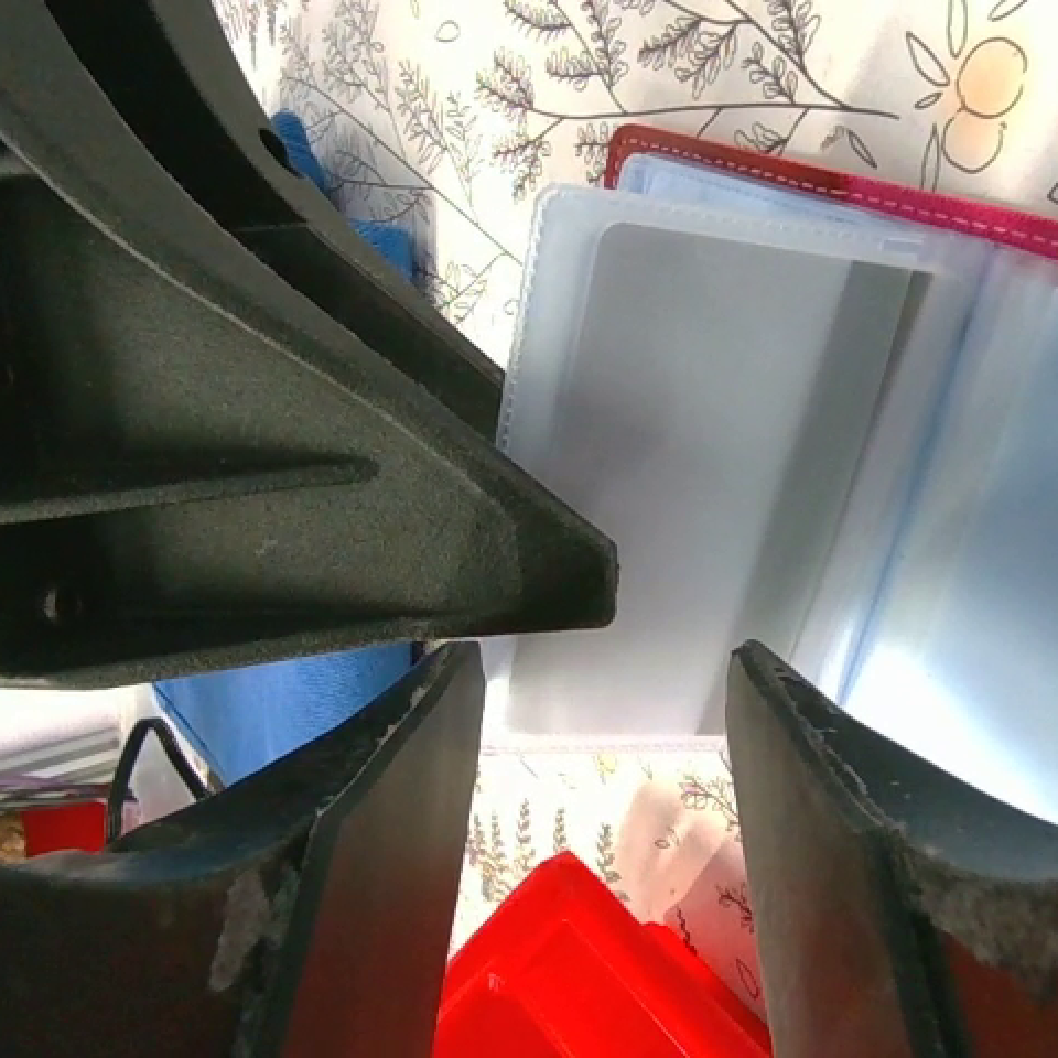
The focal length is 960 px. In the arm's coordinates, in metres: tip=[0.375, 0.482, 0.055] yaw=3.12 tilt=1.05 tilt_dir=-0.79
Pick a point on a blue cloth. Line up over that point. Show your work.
Blue cloth: pixel (250, 715)
Spot straight below the gripper: (669, 637)
Gap right in the picture ≈ -0.234 m
Gap up in the picture ≈ -0.092 m
Picture right, in the arm's axes = (cos(yaw), sin(yaw)) = (cos(3.12), sin(3.12)) = (-1.000, 0.022)
Picture up, in the arm's axes = (-sin(yaw), cos(yaw)) = (-0.022, -1.000)
Move = gap right * picture right + gap up * picture up = -0.234 * (-1.000, 0.022) + (-0.092) * (-0.022, -1.000) = (0.236, 0.087) m
Goal = tip + move = (0.375, 0.482) + (0.236, 0.087) = (0.611, 0.569) m
Length of the move = sqrt(0.236^2 + 0.087^2) = 0.252 m
Lined up already (within 0.02 m)? 0.252 >= 0.02, so no
